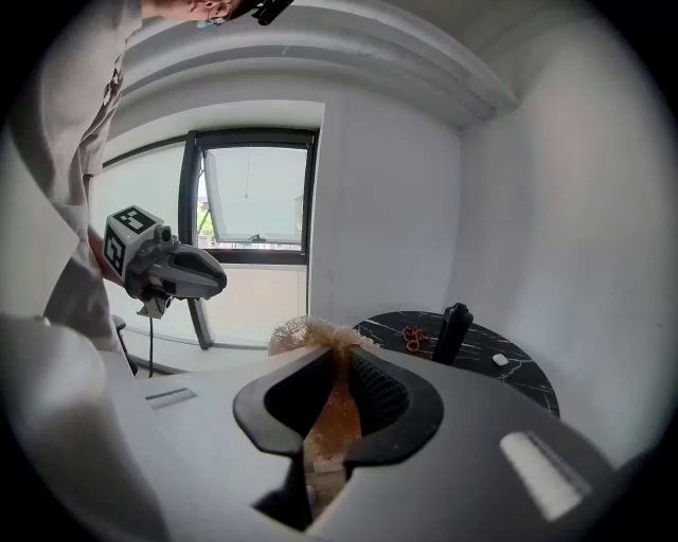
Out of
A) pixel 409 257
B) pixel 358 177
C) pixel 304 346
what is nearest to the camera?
pixel 304 346

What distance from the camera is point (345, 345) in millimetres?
106

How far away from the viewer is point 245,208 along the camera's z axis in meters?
1.062

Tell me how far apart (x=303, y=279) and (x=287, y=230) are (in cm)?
40.3

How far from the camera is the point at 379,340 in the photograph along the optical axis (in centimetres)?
54.6

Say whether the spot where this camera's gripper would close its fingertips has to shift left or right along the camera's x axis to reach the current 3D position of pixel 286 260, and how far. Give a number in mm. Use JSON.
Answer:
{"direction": "left", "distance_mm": 373}

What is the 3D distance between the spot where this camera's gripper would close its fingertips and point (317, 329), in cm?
1.5

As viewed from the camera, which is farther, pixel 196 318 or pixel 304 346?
pixel 196 318

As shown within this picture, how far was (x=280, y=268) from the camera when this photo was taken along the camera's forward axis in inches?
44.36

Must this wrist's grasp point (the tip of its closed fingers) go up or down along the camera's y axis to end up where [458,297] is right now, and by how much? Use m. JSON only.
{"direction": "down", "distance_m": 0.163}

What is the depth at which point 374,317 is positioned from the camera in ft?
2.339

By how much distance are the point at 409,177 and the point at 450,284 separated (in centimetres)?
82.7

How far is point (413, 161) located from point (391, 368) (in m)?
1.121

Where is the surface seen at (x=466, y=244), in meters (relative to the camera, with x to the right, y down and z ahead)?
(0.883, -0.171, 0.947)

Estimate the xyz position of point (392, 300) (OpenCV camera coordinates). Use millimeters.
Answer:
(336, 207, 1002)

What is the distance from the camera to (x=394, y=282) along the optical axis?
3.198ft

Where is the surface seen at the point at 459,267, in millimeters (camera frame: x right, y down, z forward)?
(859, -7, 1007)

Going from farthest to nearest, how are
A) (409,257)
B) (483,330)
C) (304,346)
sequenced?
1. (409,257)
2. (483,330)
3. (304,346)

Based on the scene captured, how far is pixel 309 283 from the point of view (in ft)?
2.785

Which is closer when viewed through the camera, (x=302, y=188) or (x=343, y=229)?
(x=343, y=229)

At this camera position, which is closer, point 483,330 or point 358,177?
point 483,330

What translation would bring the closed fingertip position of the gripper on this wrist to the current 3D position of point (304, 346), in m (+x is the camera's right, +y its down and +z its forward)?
(-0.019, 0.003, 0.000)

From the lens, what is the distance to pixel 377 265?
0.921 metres

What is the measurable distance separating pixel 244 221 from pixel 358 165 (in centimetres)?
92.3

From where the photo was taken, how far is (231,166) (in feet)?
2.989

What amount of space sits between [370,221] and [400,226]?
0.665 ft

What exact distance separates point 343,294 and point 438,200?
0.874m
